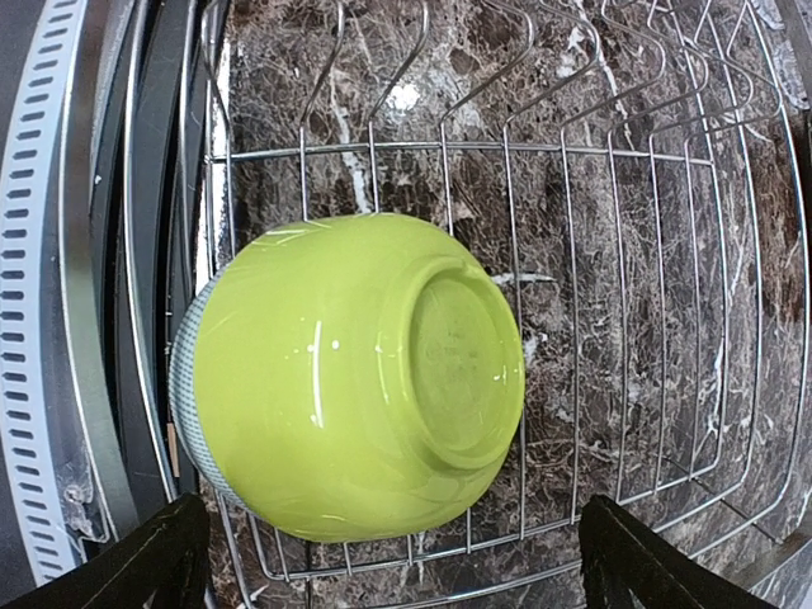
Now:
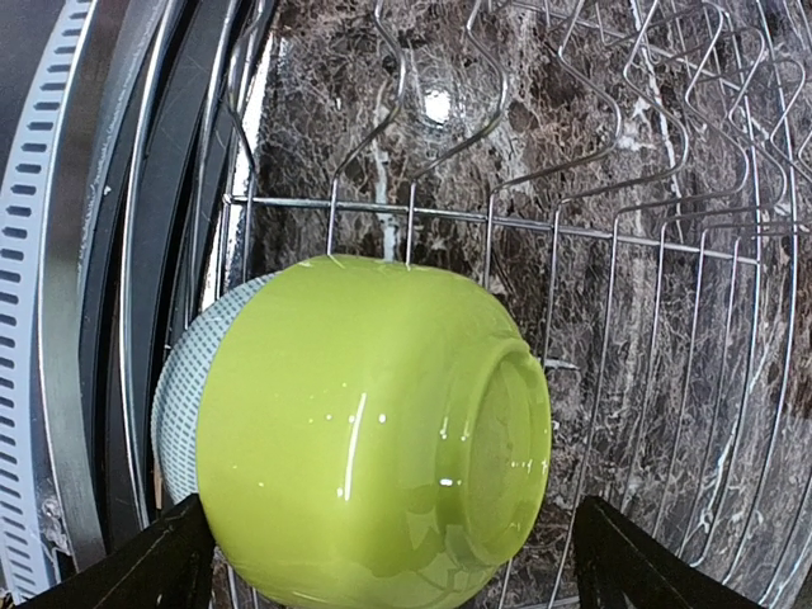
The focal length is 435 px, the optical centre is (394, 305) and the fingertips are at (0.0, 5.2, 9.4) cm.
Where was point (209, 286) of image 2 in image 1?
[202, 247]
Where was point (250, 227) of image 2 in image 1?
[232, 188]
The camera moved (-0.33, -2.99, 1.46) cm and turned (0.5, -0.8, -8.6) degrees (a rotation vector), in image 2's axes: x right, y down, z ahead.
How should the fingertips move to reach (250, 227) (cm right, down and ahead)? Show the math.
Same point in image 1: (232, 188)
Lens distortion: too large to triangulate
Estimated depth ≈ 17.7 cm
Right of the camera ≈ -6.1 cm
Down from the camera ≈ -3.3 cm
Offset = (right, down, depth) − fingertips = (-6.1, -3.3, 17.7) − (0.0, 5.2, 9.4) = (-6.1, -8.5, 8.3) cm
Between the fingers? no
